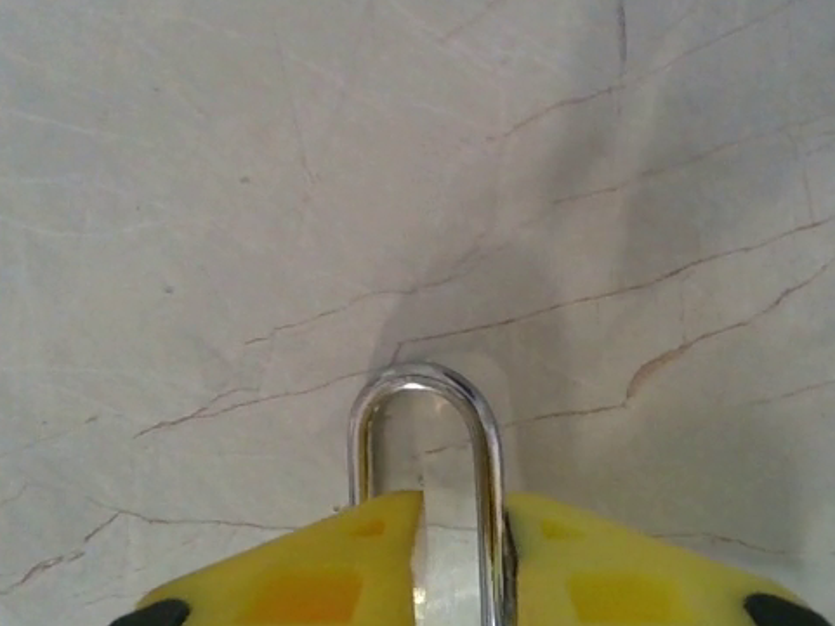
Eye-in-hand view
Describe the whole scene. Two yellow gripper fingers reach in from the bottom of the view and meet around an object with a shiny, U-shaped metal loop. Behind them is a pale grey, marble-like surface crossed by thin brownish veins. Soft shadows fall across the surface, mostly toward the right.
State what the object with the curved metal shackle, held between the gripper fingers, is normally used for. Most likely locking things shut.
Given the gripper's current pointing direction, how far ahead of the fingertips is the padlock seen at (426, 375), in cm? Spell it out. Two centimetres
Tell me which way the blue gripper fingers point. The gripper fingers are yellow, not blue, and they point inward toward each other from the bottom of the view.
